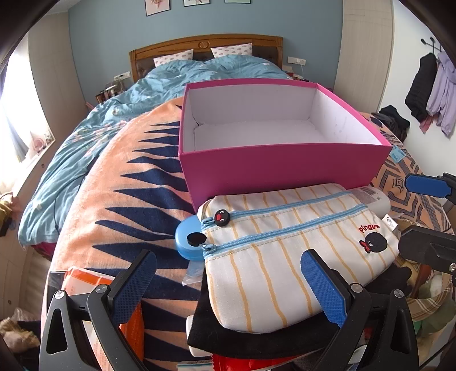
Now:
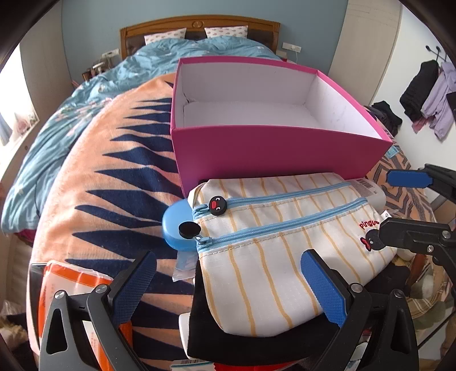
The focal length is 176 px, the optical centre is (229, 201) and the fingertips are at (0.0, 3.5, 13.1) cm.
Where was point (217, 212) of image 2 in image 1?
[222, 223]
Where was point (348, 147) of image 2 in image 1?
[347, 157]
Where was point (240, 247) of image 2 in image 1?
[240, 251]
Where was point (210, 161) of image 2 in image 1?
[216, 179]
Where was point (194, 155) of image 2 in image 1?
[202, 175]
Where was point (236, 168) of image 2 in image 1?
[241, 185]
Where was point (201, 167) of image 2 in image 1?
[209, 185]
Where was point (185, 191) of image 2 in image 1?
[195, 208]
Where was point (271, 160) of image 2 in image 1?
[272, 176]
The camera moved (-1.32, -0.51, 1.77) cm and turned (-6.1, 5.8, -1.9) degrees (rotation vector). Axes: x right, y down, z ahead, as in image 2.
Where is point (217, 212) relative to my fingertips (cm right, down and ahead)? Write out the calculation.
Match in image 1: (222, 223)
Lens distortion: small
Without the rotation = (222, 223) rotated by (6.1, -5.8, 1.9) degrees = (204, 204)
Parallax in x = 204 - 217 = -13 px
Pixels from centre = 204 - 229 = -25 px
Depth = (focal length × move right - pixels from centre × move ahead) / parallax = (176 × (-1.32) - (-25) × 1.77) / (-13) = (-232.32 - (-44.25)) / (-13) = -188.07 / (-13) = 14.5 cm
Right of the camera = (x - centre x) × depth / focal length = (217 - 229) × 14.5 / 176 = -1.0 cm
Down from the camera = (y - centre y) × depth / focal length = (212 - 201) × 14.5 / 176 = 0.9 cm
Offset = (right, down, depth) - fingertips = (-1.0, 0.9, 14.5) - (0.0, 3.5, 13.1) = (-1.0, -2.6, 1.4) cm
Between the fingers? no
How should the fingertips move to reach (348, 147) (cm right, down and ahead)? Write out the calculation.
Match in image 1: (347, 157)
Lens distortion: too large to triangulate
Depth ≈ 17.0 cm
Right of the camera ≈ 14.4 cm
Down from the camera ≈ -6.5 cm
Offset = (right, down, depth) - fingertips = (14.4, -6.5, 17.0) - (0.0, 3.5, 13.1) = (14.4, -10.0, 3.9) cm
Between the fingers? no
